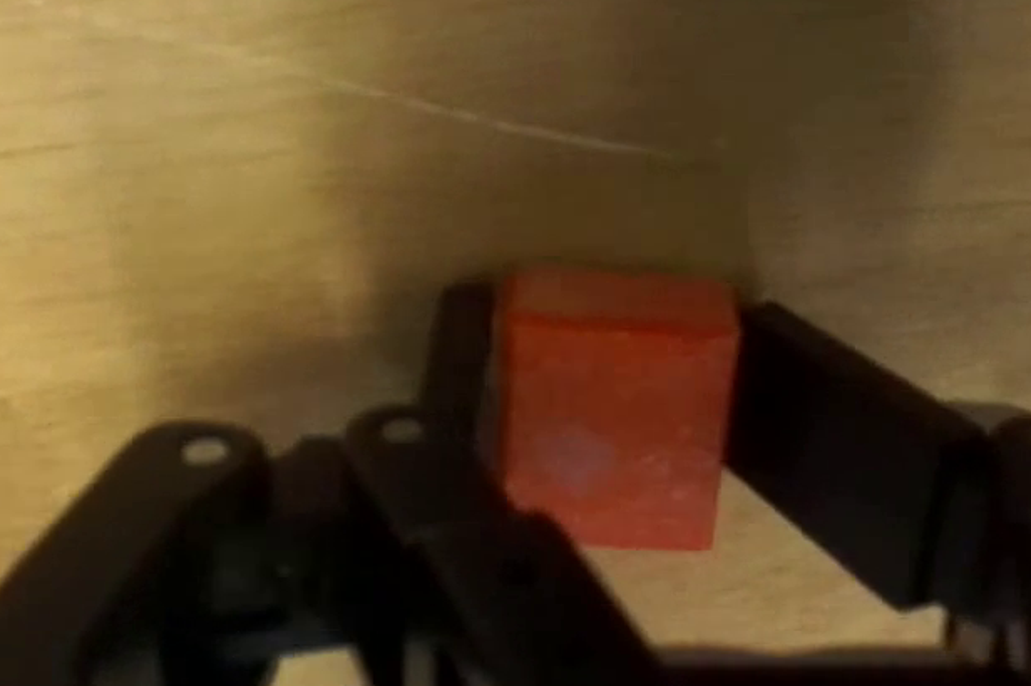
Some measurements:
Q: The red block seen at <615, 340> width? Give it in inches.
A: Just about 1.1 inches.
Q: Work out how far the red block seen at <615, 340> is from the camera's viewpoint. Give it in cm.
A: About 14.5 centimeters.
